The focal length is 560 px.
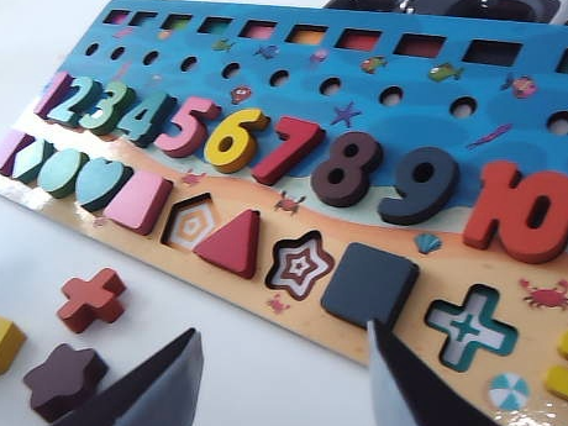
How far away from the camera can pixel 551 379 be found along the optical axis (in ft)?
0.597

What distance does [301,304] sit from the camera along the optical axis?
0.244 m

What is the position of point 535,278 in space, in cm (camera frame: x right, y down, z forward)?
(9.5, 2.5, 20.6)

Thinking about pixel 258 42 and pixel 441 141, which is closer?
pixel 441 141

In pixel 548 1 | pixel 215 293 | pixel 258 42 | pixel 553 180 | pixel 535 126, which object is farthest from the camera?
pixel 258 42

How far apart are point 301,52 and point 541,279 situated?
0.187 m

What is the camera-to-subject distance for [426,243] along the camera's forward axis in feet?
0.761

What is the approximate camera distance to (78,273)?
31.0 centimetres

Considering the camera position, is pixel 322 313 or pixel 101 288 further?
pixel 101 288

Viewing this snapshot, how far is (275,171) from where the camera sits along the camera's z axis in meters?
0.281

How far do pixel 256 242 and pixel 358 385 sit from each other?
0.086 m

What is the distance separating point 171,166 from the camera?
325 millimetres

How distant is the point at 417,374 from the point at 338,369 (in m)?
0.142

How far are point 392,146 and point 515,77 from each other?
0.063 m

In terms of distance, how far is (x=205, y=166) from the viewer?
1.027ft

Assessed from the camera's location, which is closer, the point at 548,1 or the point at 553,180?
the point at 553,180

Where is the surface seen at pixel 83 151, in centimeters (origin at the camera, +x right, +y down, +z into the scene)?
(-12.7, -3.9, 36.9)

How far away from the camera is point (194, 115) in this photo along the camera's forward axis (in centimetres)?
33.3

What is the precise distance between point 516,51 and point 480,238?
4.00 inches

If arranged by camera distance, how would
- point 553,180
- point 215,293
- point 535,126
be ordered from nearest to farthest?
point 553,180, point 535,126, point 215,293

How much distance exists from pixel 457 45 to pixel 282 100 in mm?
95

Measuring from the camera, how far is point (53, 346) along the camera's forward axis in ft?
0.906

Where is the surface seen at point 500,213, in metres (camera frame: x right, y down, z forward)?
(0.085, 0.000, 0.217)
